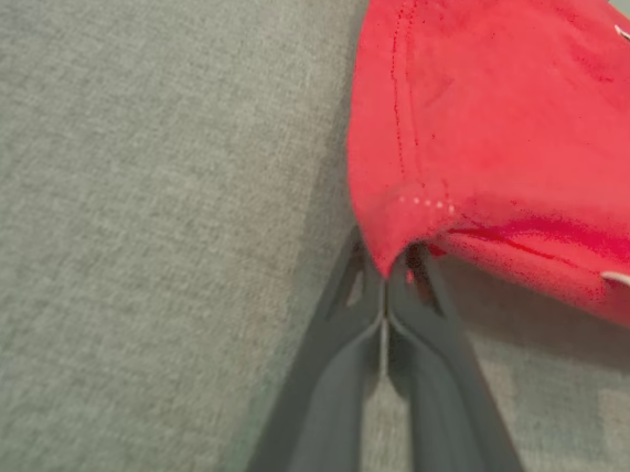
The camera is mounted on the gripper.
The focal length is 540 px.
closest to lens, the spot at [437, 87] or the spot at [65, 32] - The spot at [65, 32]
depth at the spot at [428, 110] - 16.8 centimeters
Euclidean the spot at [65, 32]–the spot at [11, 117] - 3.5 centimeters
the spot at [162, 224] z distance from camera - 12.5 centimeters
the spot at [52, 77] distance to camera - 14.1 centimeters
the spot at [11, 117] depth estimate - 13.1 centimeters
d(the spot at [52, 77], the spot at [17, 181]) - 3.5 centimeters
